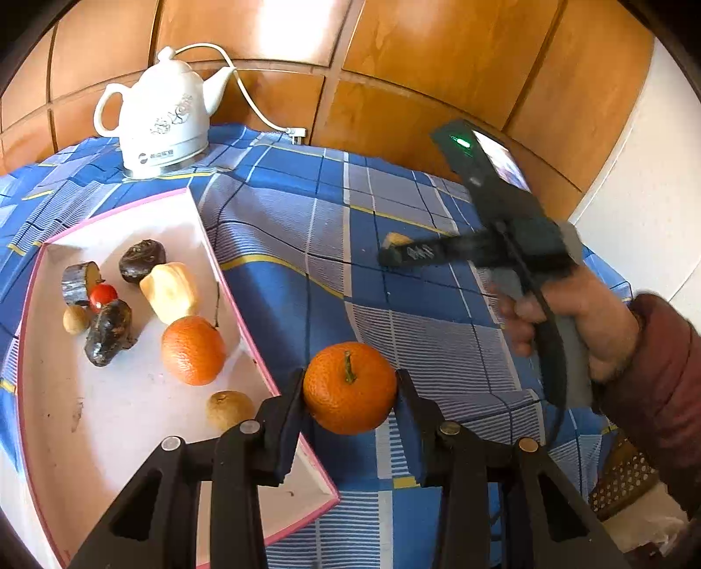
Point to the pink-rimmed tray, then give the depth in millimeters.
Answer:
[240, 328], 153 millimeters

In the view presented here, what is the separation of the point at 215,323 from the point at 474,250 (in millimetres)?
176

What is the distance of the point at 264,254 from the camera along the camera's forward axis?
202 mm

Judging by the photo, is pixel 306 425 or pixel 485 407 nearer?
pixel 306 425

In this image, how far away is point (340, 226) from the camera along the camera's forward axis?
0.298 meters

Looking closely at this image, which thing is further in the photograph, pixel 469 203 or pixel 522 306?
pixel 469 203

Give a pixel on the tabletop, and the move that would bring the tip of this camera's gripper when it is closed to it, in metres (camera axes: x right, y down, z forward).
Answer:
[421,336], offset (0.064, -0.007, 0.098)

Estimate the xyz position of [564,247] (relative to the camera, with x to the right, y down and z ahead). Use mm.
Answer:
(110, -29, 101)

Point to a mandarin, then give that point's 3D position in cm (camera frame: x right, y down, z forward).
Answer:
(348,388), at (0.0, 3.1, 9.6)

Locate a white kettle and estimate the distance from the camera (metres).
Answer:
(160, 121), 0.224 metres

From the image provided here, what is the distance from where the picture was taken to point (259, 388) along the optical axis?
15.8 cm

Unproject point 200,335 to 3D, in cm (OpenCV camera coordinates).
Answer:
(-8.1, 1.6, 13.2)

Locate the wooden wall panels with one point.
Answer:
(394,64)

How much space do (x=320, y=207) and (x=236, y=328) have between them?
197mm

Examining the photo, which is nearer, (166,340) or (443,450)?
(443,450)

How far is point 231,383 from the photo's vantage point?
15.5 centimetres

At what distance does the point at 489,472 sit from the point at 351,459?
0.104 metres

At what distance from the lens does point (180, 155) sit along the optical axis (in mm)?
288

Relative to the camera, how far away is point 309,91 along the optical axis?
1.250 ft

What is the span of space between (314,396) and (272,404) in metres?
0.017

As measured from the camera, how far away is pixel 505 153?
15.4 centimetres

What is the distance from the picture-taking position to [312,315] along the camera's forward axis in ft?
0.583
